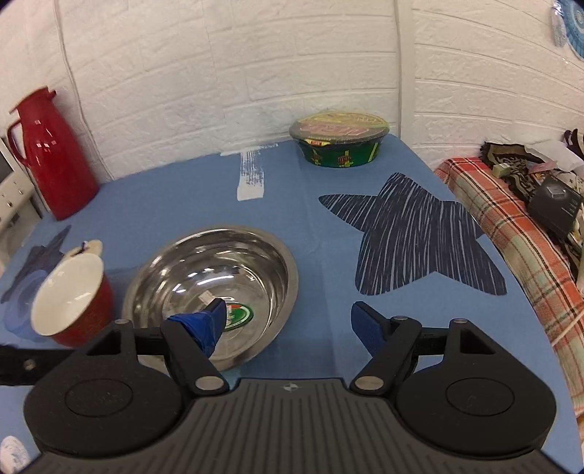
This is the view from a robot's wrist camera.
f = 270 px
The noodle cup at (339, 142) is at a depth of 367 mm.
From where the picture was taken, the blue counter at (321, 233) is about 298 mm away.
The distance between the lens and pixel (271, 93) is 467 mm.
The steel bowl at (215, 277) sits 242 mm from the camera.
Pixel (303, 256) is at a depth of 274 mm.
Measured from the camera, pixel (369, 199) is 335 mm away.
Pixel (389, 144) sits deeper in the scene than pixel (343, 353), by 265 mm.
